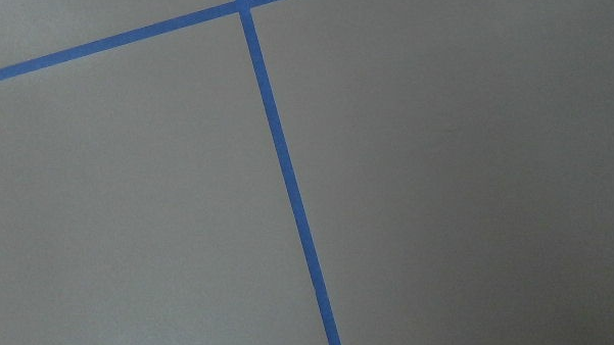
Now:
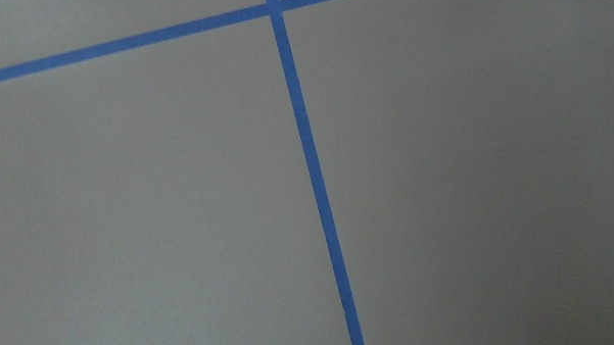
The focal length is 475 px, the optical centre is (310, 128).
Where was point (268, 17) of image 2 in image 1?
[237, 14]
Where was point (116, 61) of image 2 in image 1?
[100, 59]
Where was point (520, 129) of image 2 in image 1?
[474, 108]
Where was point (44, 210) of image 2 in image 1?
[37, 198]
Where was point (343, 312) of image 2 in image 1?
[316, 286]
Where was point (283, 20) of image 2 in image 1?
[251, 17]
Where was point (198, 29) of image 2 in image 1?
[174, 26]
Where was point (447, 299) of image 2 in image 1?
[413, 271]
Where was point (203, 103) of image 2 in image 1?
[180, 94]
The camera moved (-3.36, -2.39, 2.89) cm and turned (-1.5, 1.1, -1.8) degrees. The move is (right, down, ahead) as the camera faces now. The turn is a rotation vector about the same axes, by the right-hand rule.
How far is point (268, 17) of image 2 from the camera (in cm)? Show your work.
Same point in image 1: (237, 14)
Lens distortion: small
Without the rotation = (237, 14) rotated by (1.5, -1.1, 1.8) degrees = (231, -2)
Parallax in x = 231 - 268 = -37 px
Pixels from centre = 231 - 310 = -79 px
Depth = (focal length * move right - pixels from centre * move ahead) / parallax = (475 * (-3.36) - (-79) * 2.89) / (-37) = (-1596 - (-228.31)) / (-37) = -1367.69 / (-37) = 37.0 cm
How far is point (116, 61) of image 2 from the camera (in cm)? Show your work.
Same point in image 1: (100, 59)
Lens distortion: small
Without the rotation = (100, 59) rotated by (1.5, -1.1, 1.8) degrees = (91, 39)
Parallax in x = 91 - 116 = -25 px
Pixels from centre = 91 - 310 = -219 px
Depth = (focal length * move right - pixels from centre * move ahead) / parallax = (475 * (-3.36) - (-219) * 2.89) / (-25) = (-1596 - (-632.91)) / (-25) = -963.09 / (-25) = 38.5 cm
